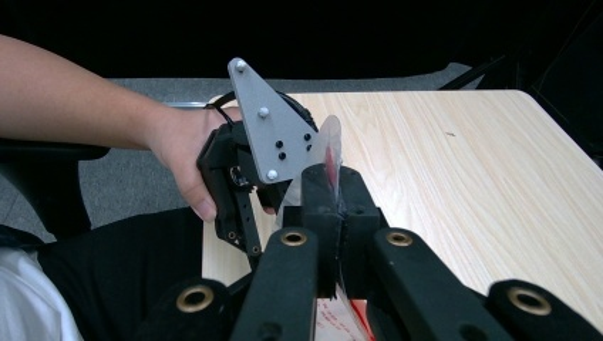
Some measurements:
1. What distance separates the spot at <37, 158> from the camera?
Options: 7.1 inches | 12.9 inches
12.9 inches
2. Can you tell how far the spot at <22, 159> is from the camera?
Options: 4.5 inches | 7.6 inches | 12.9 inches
12.9 inches
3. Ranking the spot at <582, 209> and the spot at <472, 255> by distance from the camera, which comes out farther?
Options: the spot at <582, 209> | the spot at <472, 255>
the spot at <582, 209>
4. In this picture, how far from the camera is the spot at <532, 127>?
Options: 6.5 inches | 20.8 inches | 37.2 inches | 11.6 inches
20.8 inches
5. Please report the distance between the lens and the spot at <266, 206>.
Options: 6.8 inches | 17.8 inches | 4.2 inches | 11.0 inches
11.0 inches
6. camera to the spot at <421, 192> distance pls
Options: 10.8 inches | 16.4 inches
16.4 inches
